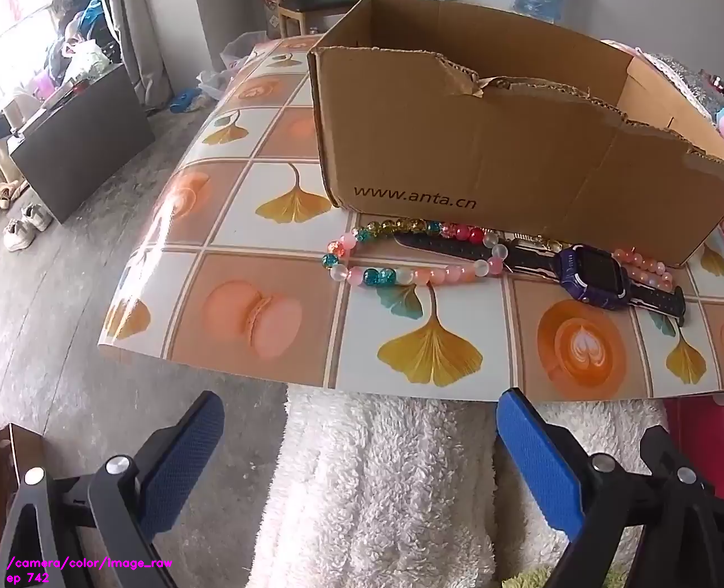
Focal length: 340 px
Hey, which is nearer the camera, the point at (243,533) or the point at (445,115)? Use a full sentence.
In the depth comparison of the point at (243,533) and the point at (445,115), the closer one is the point at (445,115).
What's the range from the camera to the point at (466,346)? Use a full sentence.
From the viewpoint of this photo, the point at (466,346) is 173 millimetres away.
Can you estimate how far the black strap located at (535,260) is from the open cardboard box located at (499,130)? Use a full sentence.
The distance from the open cardboard box located at (499,130) to the black strap located at (535,260) is 89 millimetres.
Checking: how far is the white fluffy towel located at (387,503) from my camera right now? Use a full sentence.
The picture puts the white fluffy towel located at (387,503) at a depth of 153 millimetres.
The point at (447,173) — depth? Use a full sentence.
The point at (447,173) sits 184 millimetres from the camera.
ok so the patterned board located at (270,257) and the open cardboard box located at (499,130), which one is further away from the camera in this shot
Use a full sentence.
From the camera's viewpoint, the farther of the patterned board located at (270,257) and the open cardboard box located at (499,130) is the patterned board.
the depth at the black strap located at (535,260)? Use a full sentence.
The picture puts the black strap located at (535,260) at a depth of 199 millimetres.
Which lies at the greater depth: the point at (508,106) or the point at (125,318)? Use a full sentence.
Of the point at (508,106) and the point at (125,318), the more remote from the camera is the point at (125,318).
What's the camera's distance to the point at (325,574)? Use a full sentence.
Looking through the camera, the point at (325,574) is about 134 millimetres away.
